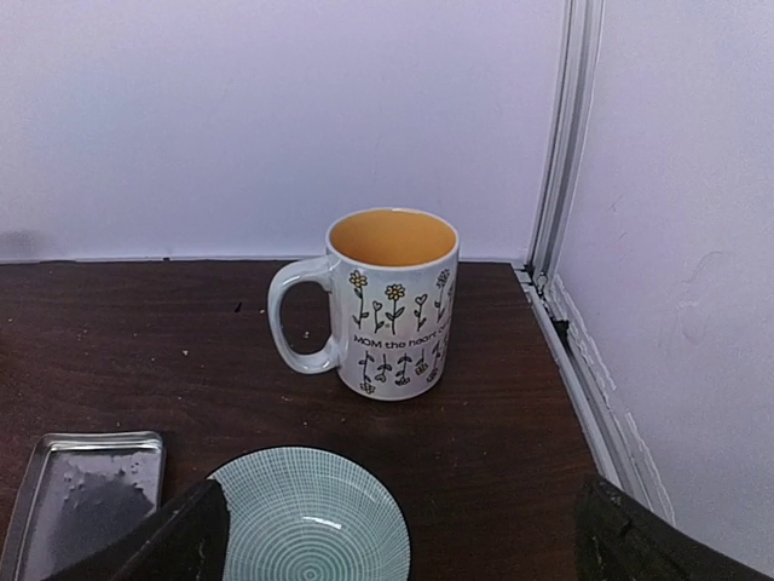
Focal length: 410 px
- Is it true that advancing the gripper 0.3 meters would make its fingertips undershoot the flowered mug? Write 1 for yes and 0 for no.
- 0
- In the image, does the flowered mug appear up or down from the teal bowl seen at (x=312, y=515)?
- up
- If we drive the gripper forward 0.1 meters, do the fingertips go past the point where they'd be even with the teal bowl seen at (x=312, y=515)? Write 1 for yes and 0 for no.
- 1
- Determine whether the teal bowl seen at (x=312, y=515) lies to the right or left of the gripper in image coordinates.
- left
